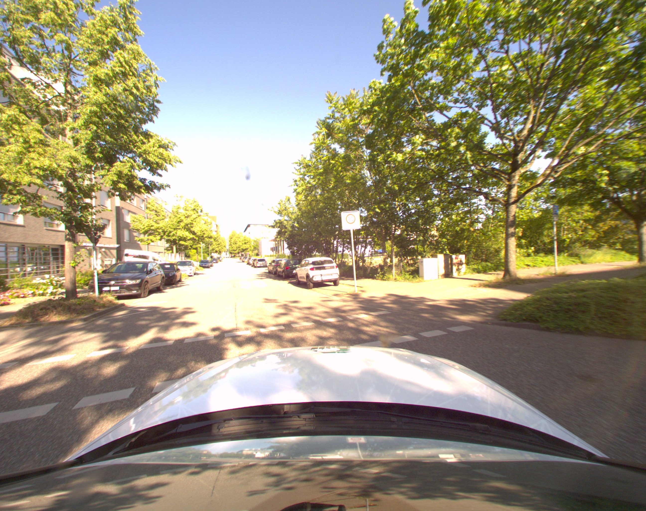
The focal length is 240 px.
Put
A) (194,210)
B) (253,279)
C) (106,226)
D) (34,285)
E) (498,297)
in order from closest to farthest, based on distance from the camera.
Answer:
(498,297) < (106,226) < (34,285) < (253,279) < (194,210)

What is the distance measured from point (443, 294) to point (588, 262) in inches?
598

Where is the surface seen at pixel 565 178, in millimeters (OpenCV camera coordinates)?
(13411, -4208, 13602)

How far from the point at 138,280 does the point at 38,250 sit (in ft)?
44.2

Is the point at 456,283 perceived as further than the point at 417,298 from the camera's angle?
Yes

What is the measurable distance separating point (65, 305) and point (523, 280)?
14882 mm

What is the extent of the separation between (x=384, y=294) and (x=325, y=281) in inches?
169

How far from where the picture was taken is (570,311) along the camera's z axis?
4794mm

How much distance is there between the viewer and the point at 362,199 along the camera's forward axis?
1174cm

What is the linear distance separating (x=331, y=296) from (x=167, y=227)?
61.3 feet

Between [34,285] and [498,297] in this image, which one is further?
[34,285]

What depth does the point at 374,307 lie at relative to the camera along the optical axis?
6.94 m

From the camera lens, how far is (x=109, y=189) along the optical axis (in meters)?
8.15

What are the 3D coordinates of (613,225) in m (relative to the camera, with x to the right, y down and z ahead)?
(24.57, -2.42, 20.75)

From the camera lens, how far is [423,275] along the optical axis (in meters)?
11.1

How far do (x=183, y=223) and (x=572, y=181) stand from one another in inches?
1080

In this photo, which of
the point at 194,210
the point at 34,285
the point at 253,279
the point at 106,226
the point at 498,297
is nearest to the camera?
the point at 498,297

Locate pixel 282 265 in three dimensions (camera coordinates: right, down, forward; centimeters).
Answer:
(-337, 86, 1823)

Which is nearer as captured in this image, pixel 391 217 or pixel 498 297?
pixel 498 297

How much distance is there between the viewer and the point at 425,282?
1028 centimetres

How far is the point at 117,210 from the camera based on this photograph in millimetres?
32314

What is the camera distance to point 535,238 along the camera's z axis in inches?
788

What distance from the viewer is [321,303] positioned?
7759 mm
